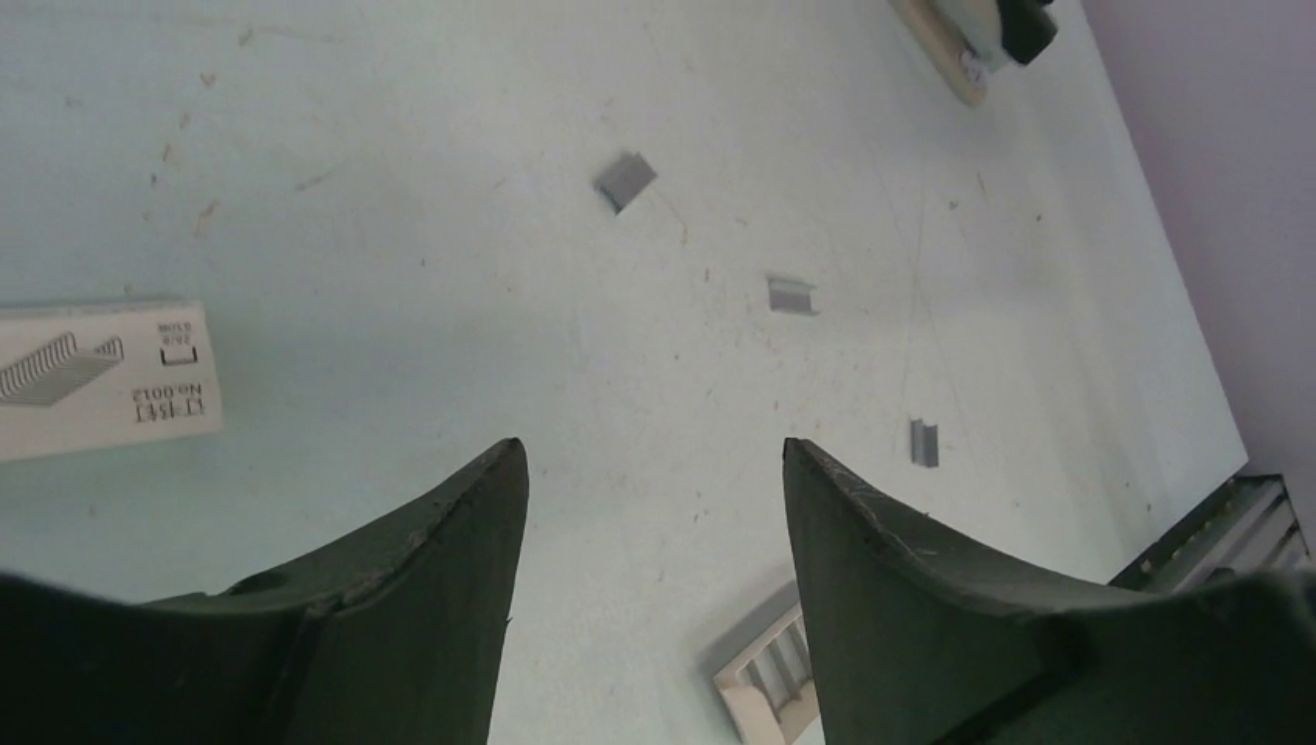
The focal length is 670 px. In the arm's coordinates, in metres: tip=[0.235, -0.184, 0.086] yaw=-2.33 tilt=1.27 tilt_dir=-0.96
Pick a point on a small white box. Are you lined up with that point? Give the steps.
Small white box: pixel (107, 365)
Spot straight below the gripper: (519, 498)
Offset right in the image ≈ -0.106 m
Offset up in the image ≈ 0.019 m
Image right, in the arm's axes = (cos(yaw), sin(yaw)) = (cos(-2.33), sin(-2.33)) = (-0.688, -0.725)
Image up, in the arm's axes = (-sin(yaw), cos(yaw)) = (0.725, -0.688)
Move = offset right * image right + offset up * image up = -0.106 * (-0.688, -0.725) + 0.019 * (0.725, -0.688) = (0.087, 0.064) m
New position = tip + move = (0.235, -0.184) + (0.087, 0.064) = (0.322, -0.120) m
Length of the move = sqrt(0.087^2 + 0.064^2) = 0.108 m
Lined up (within 0.02 m)? 0.108 >= 0.02, so no
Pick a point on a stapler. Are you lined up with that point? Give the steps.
Stapler: pixel (975, 34)
Spot straight below the gripper: (519, 498)
Offset right in the image ≈ 0.275 m
Offset up in the image ≈ 0.315 m
Image right, in the arm's axes = (cos(yaw), sin(yaw)) = (cos(-2.33), sin(-2.33)) = (-0.688, -0.725)
Image up, in the arm's axes = (-sin(yaw), cos(yaw)) = (0.725, -0.688)
Move = offset right * image right + offset up * image up = 0.275 * (-0.688, -0.725) + 0.315 * (0.725, -0.688) = (0.039, -0.416) m
New position = tip + move = (0.235, -0.184) + (0.039, -0.416) = (0.274, -0.600) m
Length of the move = sqrt(0.039^2 + (-0.416)^2) = 0.418 m
Lined up (within 0.02 m)? 0.418 >= 0.02, so no
